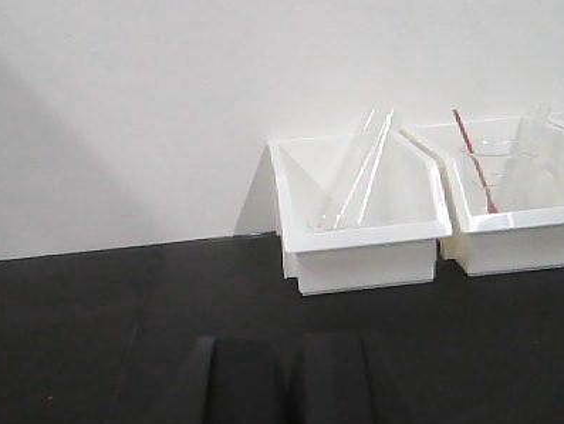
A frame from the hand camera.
Could you estimate how far the point at (273, 40) is from the camera (inches)?
31.8 inches
Could you estimate how far the point at (529, 253) is from the camera (inches)?
26.5 inches
Could you estimate how far the point at (527, 347) is from the camera (inches)?
21.4 inches
Could you estimate how far the point at (499, 347) is from the camera (inches)?
21.6 inches
